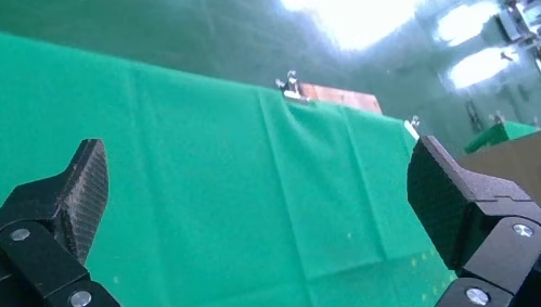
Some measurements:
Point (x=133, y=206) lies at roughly 598 mm from the camera.
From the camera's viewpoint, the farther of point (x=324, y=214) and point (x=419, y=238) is point (x=419, y=238).
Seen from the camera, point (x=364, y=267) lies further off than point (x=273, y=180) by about 130 mm.
